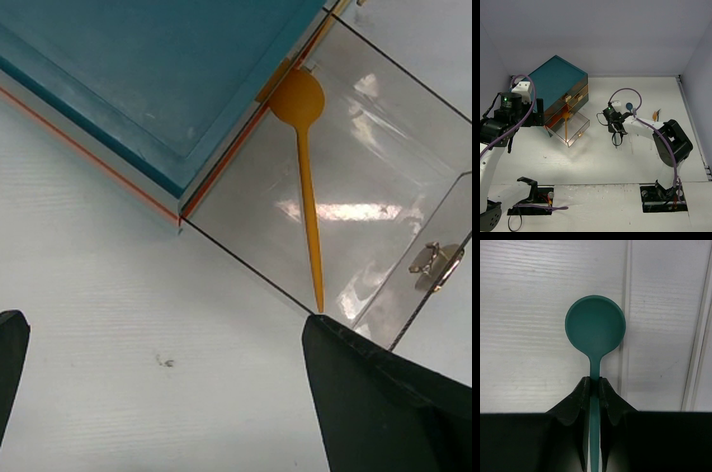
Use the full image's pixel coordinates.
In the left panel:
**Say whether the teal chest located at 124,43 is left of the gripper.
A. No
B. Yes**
B

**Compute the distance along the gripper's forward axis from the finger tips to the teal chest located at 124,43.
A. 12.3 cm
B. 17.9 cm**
A

